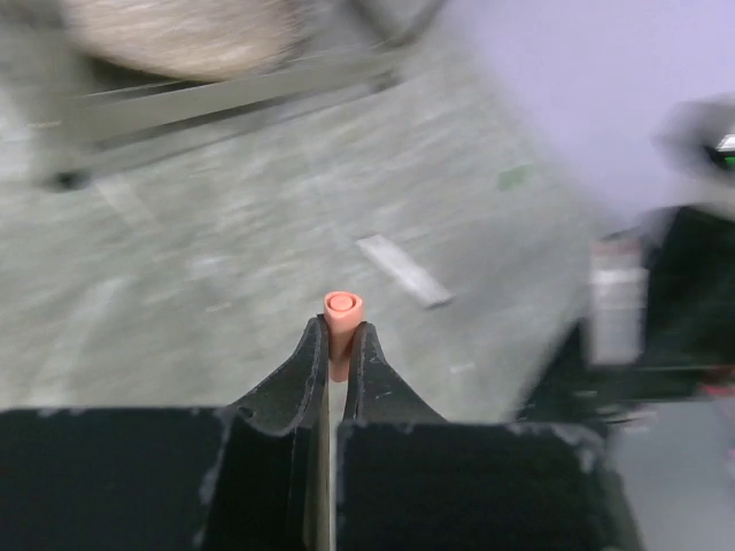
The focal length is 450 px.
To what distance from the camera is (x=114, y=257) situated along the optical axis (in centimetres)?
32.4

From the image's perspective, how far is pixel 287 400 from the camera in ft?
0.269

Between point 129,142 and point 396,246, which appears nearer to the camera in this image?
point 129,142

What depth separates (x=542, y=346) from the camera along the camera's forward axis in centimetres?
53.7

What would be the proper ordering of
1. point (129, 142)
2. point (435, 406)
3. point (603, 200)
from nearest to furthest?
1. point (129, 142)
2. point (435, 406)
3. point (603, 200)

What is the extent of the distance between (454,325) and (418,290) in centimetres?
5.4

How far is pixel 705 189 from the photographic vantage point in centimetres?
25.9

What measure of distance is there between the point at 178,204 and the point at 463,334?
303 millimetres

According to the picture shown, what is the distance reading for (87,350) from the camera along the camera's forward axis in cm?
29.3

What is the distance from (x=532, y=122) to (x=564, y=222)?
0.193 m

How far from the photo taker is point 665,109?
0.636 m

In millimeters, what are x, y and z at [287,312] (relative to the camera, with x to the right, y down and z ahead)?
(-66, 29, 379)

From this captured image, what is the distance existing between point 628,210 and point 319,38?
553 millimetres

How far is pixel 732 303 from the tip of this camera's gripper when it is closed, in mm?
212

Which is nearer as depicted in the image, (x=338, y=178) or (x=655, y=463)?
(x=338, y=178)

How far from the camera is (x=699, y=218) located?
248 mm

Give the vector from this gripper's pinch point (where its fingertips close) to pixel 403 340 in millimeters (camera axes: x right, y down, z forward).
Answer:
(42, 42, 282)

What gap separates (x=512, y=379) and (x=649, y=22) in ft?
1.704

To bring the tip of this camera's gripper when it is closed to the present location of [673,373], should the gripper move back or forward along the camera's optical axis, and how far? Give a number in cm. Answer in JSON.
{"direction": "forward", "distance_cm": 10.1}

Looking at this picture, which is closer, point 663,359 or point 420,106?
point 663,359

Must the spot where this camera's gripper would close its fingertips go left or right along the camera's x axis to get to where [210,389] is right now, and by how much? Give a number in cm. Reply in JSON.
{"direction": "left", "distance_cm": 10.6}

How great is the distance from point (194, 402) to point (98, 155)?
0.206m

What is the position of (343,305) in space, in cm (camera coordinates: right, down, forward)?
(-0.7, 0.8, 13.5)

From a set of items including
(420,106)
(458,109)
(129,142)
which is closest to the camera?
(129,142)

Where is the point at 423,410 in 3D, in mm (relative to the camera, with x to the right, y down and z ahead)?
(10, 23, 78)

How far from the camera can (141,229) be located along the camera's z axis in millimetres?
342

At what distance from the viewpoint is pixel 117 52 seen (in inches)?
13.03
